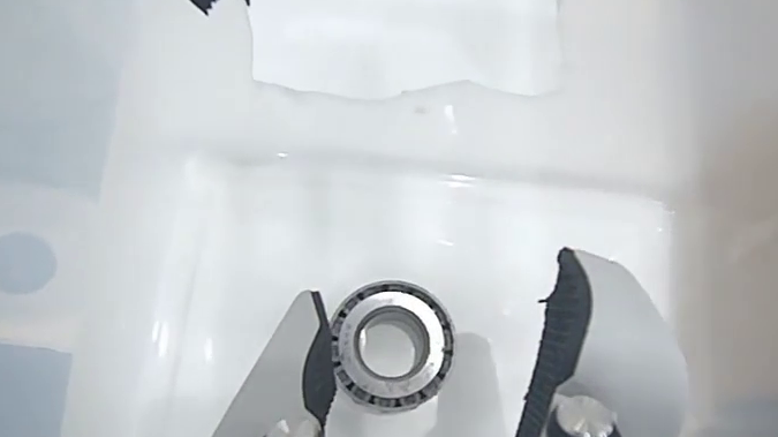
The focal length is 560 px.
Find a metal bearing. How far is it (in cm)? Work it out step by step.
Position in the image: (405, 313)
Endpoints: (393, 281), (393, 411)
Span in pixels = 411 - 281 = 130 px
Real span ≈ 3.8 cm
Distance = focal length · real span / span in pixels = 560 · 3.8 / 130 = 16.4 cm
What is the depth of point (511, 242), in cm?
18.6
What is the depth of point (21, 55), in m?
0.11
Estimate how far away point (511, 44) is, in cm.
20.3
